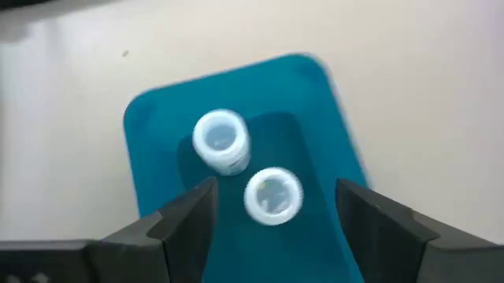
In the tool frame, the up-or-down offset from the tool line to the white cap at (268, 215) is 3.0cm down.
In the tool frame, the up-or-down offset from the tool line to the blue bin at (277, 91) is 2.7cm up.
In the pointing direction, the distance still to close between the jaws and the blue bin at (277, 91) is 9.8cm.
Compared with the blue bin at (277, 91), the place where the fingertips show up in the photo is lower.
